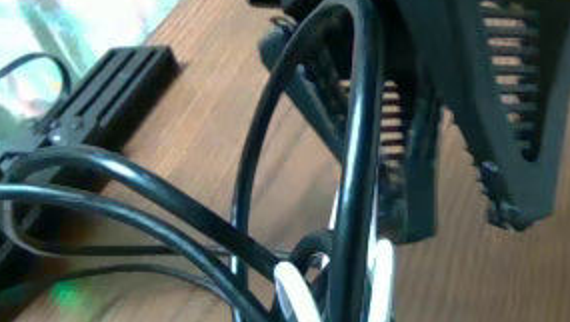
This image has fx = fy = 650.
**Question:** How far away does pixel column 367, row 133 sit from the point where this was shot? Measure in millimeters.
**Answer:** 107 mm.

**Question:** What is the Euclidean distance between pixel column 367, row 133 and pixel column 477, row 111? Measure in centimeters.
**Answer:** It's about 5.2 cm.

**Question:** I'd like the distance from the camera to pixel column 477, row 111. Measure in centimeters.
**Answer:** Its depth is about 14.8 cm.

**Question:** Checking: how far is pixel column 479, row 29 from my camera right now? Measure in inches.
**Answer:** The camera is 5.8 in from pixel column 479, row 29.

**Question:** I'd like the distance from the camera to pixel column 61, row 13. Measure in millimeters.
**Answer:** About 1105 mm from the camera.

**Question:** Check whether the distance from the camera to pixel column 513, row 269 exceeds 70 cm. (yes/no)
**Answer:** no

